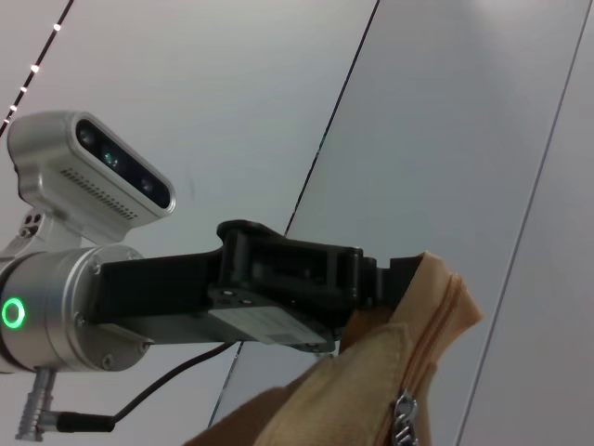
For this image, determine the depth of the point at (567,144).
0.574 m

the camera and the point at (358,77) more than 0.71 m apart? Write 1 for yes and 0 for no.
1

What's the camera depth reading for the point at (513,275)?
0.557 m

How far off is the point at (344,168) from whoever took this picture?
0.862 m

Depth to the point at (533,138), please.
0.611 m

